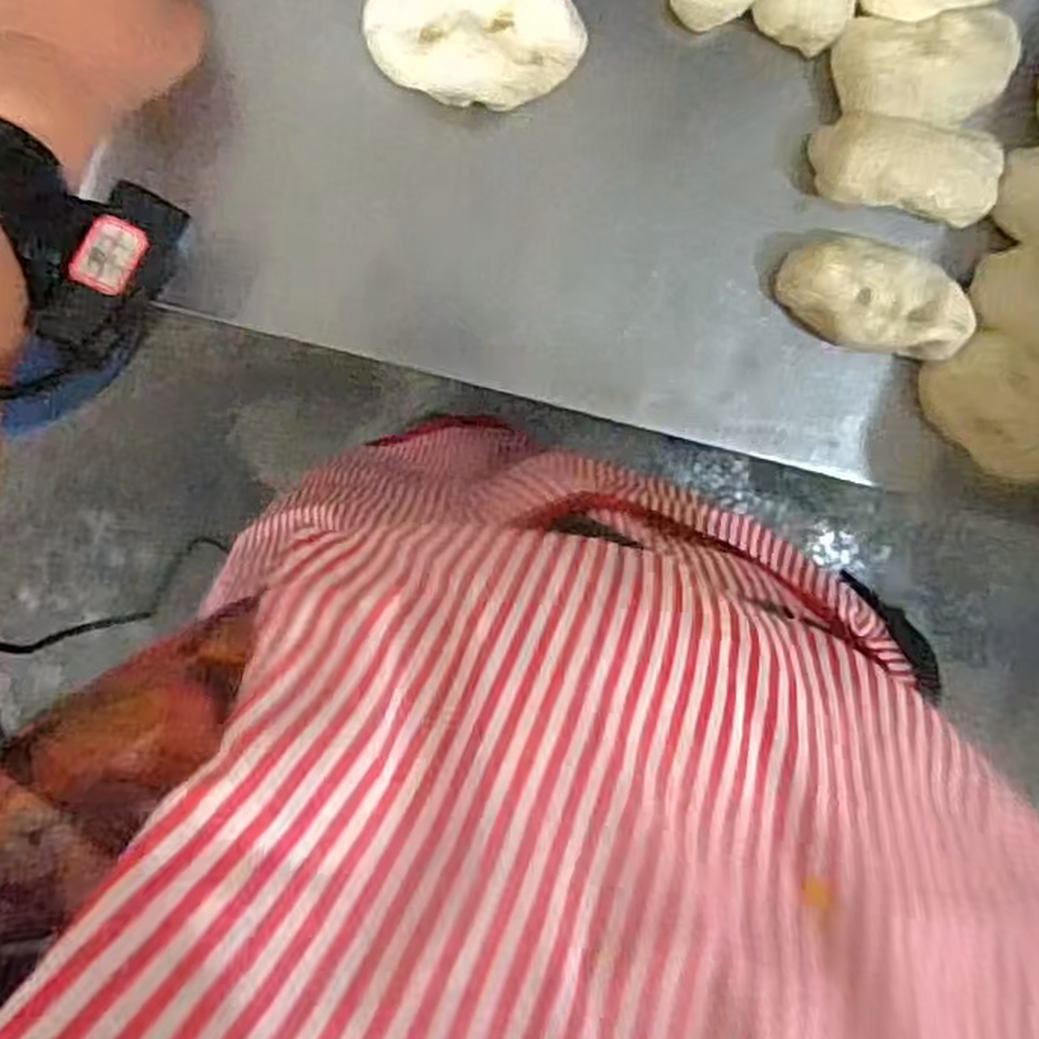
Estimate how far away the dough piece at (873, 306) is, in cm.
48.6
